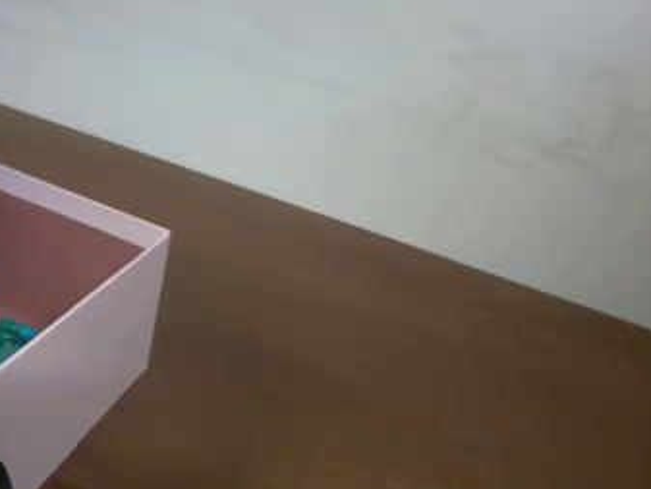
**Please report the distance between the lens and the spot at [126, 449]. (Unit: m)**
Its depth is about 0.317 meters.

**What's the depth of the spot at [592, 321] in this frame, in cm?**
Roughly 60.9 centimeters.

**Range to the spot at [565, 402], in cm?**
Approximately 46.6 centimeters.

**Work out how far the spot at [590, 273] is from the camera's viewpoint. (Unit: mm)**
It's roughly 620 millimeters from the lens.

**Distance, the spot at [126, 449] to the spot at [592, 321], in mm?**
Roughly 466 millimeters.

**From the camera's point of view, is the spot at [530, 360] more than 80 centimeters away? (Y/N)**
N.

